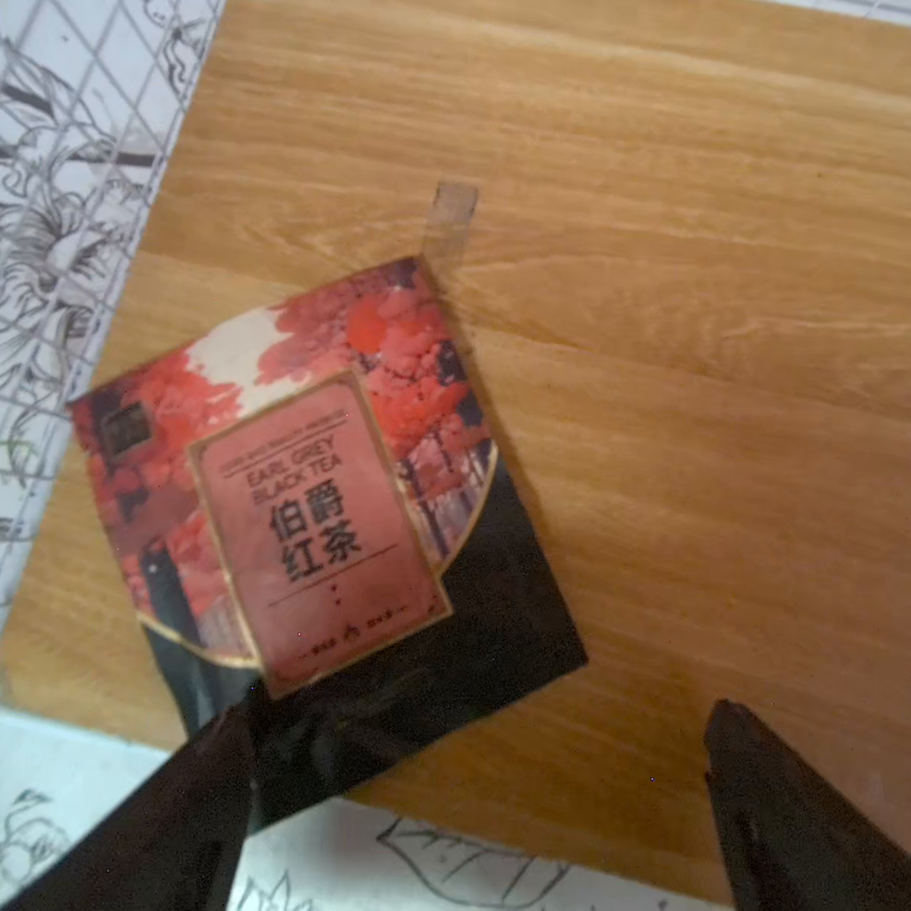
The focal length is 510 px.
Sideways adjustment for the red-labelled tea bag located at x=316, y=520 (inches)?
left by 1.3 inches
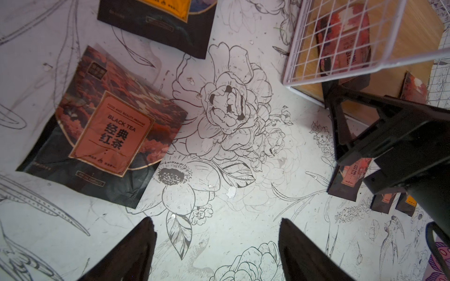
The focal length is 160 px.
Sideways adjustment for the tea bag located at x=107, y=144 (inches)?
left by 3.2 inches
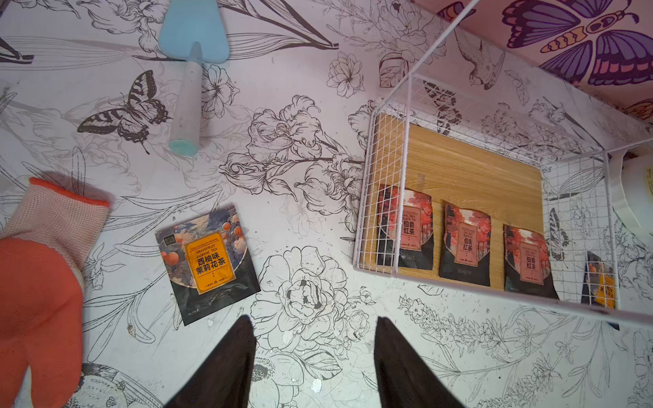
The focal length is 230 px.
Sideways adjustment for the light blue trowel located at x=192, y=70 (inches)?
left by 5.2 inches
